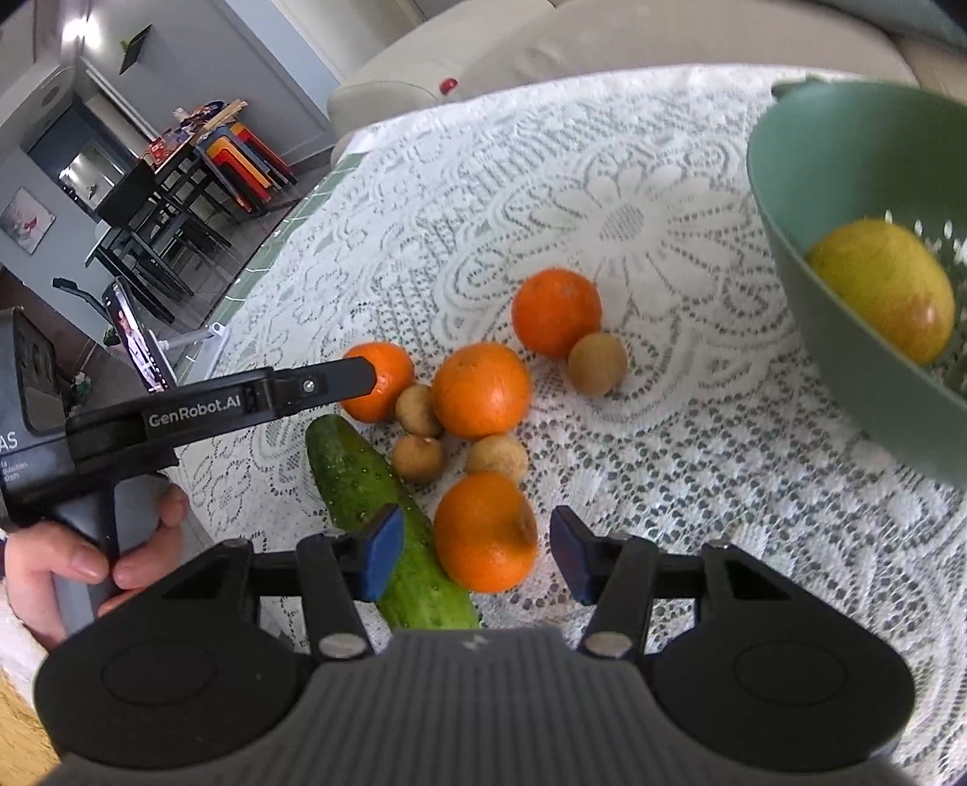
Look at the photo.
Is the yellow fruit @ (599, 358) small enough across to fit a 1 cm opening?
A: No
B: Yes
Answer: A: No
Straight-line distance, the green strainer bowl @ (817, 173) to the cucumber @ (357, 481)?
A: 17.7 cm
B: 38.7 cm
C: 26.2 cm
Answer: C: 26.2 cm
